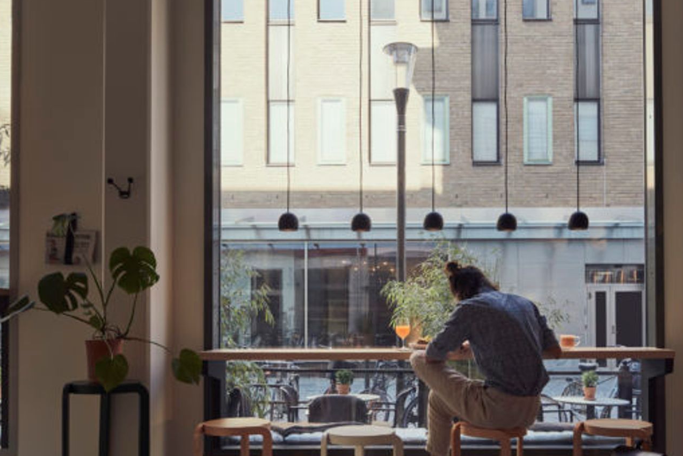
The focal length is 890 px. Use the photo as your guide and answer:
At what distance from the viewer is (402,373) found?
230 inches

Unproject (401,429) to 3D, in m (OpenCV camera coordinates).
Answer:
(0.40, 1.34, 5.87)

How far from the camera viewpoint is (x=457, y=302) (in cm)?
547

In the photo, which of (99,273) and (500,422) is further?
(99,273)

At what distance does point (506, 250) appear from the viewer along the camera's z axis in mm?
6066

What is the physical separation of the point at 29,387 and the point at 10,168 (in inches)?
56.9

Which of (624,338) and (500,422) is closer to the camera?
(500,422)

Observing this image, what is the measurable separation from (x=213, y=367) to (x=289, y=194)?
132cm

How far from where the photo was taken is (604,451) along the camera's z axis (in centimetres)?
558

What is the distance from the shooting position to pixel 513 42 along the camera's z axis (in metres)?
6.17

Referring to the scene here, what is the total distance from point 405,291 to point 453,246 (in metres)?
0.46

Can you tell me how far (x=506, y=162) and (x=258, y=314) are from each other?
201cm

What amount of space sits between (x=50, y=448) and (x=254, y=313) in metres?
1.56

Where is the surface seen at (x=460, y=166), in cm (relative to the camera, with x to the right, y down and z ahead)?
(84, -43, 624)

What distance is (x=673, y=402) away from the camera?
559cm

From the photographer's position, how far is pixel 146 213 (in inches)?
214

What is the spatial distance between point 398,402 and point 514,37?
2623mm

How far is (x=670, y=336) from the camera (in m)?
5.63

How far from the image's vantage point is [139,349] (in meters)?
5.37

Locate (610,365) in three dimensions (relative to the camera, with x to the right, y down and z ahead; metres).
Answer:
(1.76, 0.90, 5.72)
